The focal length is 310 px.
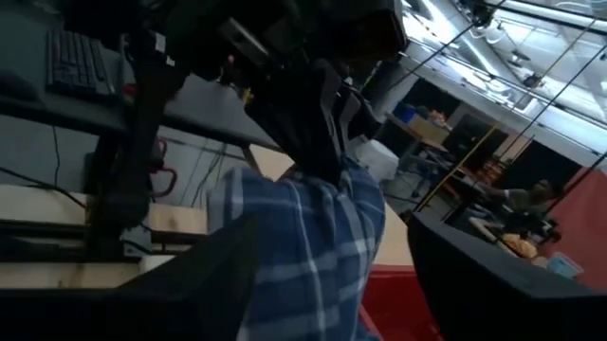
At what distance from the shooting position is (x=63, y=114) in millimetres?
729

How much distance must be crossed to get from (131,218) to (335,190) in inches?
18.48

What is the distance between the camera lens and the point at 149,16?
416 millimetres

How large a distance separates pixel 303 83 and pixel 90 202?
0.53 m

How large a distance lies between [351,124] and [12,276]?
0.56 metres

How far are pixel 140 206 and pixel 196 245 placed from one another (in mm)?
512

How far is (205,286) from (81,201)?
2.362 ft

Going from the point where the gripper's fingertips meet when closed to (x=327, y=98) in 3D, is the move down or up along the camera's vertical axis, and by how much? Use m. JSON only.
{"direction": "up", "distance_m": 0.064}

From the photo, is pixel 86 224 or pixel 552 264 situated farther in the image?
pixel 552 264

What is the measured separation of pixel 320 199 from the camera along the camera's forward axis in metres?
0.17

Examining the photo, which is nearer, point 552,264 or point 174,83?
point 174,83

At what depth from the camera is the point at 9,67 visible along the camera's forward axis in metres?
0.75

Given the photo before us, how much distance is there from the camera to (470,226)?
2.49m

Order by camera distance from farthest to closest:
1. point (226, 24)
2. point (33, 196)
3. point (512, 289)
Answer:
point (33, 196)
point (226, 24)
point (512, 289)

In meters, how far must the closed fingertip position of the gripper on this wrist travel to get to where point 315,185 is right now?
0.07

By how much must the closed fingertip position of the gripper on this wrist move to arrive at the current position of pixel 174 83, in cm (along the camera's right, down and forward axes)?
(-21.3, -15.6, 36.7)

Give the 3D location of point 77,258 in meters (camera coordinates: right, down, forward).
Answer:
(-0.402, 0.151, 0.537)

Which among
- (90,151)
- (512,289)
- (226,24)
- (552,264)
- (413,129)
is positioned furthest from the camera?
(413,129)

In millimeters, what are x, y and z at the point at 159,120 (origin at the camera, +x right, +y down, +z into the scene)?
(-232, -82, 489)

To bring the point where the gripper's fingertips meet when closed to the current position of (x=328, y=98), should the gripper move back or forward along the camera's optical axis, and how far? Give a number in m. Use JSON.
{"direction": "forward", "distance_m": 0.081}

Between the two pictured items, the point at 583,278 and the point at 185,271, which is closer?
the point at 185,271

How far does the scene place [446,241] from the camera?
8.2cm

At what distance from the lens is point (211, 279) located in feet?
0.22

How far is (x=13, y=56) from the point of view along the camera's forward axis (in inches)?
31.23

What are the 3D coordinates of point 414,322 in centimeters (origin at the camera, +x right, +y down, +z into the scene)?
(28.4, 39.1, 79.8)

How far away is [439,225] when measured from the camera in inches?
3.67

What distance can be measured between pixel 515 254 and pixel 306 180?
2.68 metres
